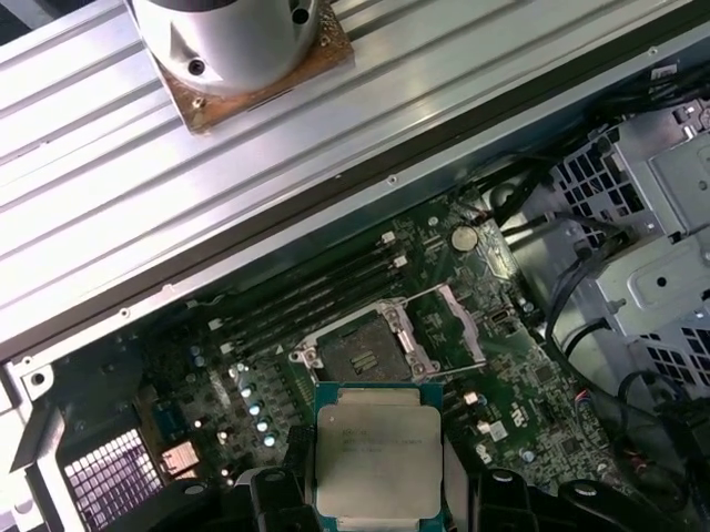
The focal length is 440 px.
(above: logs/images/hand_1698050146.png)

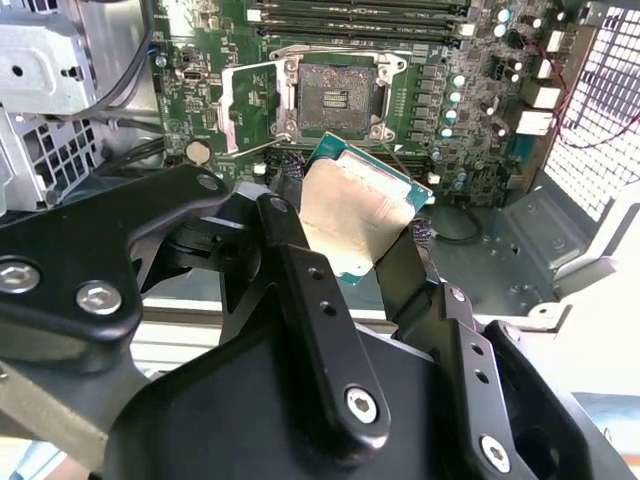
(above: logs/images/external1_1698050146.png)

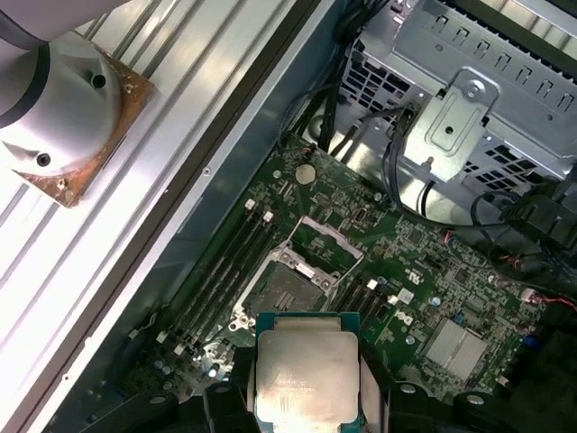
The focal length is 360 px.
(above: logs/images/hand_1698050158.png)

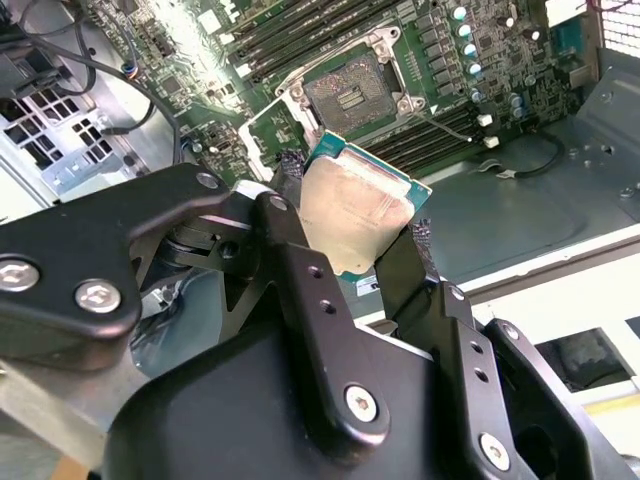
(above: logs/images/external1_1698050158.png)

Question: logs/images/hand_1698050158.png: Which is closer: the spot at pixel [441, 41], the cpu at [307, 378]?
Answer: the cpu at [307, 378]

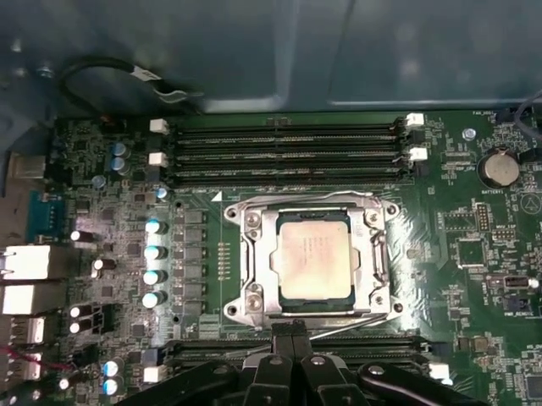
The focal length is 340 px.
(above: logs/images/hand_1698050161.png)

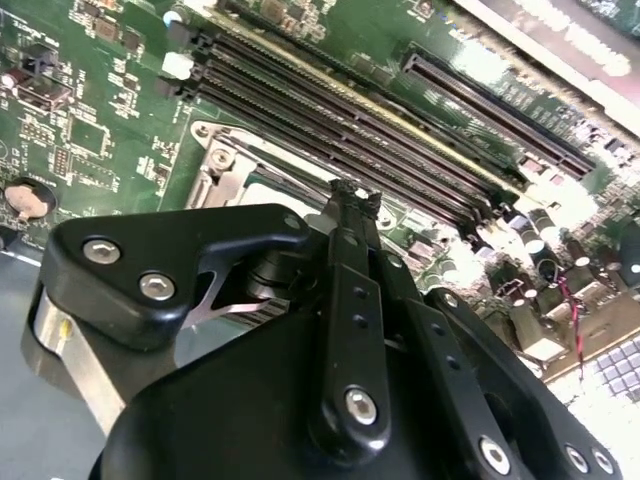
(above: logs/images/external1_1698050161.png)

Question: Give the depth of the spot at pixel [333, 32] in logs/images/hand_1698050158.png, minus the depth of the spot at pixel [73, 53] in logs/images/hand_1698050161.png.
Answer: 15.2cm

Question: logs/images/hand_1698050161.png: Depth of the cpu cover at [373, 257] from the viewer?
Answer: 18.8cm

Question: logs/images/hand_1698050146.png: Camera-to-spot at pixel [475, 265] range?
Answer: 34.9cm

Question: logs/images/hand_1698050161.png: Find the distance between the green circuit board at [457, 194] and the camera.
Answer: 20.0cm

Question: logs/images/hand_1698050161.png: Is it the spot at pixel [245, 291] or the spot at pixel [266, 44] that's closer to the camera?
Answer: the spot at pixel [266, 44]

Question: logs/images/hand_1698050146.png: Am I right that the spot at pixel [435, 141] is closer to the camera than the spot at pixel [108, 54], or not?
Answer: yes

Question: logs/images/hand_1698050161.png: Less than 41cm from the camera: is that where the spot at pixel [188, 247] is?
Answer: yes

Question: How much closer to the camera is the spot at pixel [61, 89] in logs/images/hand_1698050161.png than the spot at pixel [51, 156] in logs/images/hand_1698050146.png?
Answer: 22.4cm

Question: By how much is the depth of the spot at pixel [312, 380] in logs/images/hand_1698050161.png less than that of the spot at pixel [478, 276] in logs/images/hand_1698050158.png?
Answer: 24.5cm

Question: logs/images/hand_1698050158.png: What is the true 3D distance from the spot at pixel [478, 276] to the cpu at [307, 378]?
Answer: 26.5cm

